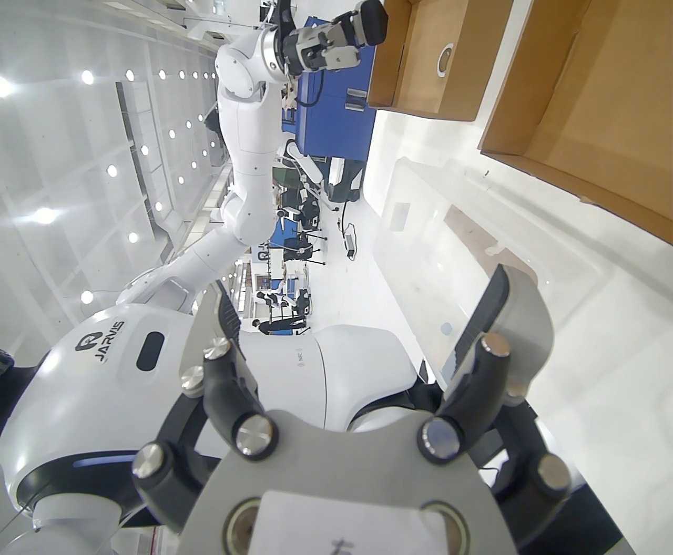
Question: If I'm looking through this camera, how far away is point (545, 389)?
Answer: 27.6 cm.

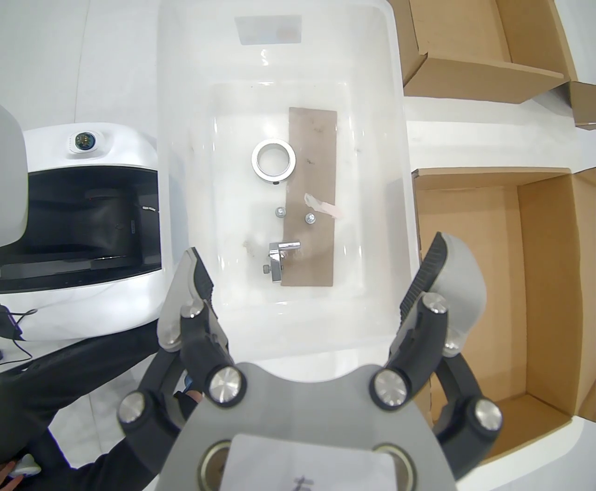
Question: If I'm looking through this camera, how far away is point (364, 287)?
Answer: 27.6 cm.

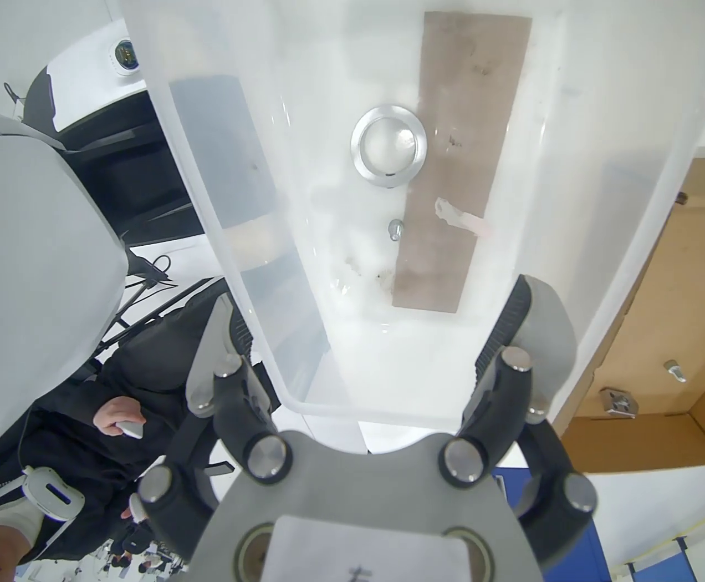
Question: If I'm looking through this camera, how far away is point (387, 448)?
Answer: 44.6 cm.

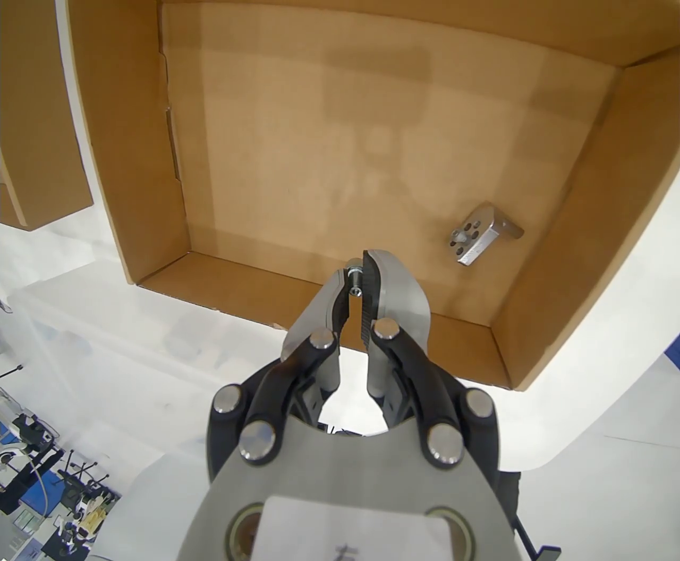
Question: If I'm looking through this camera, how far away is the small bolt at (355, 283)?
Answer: 12.7 cm.

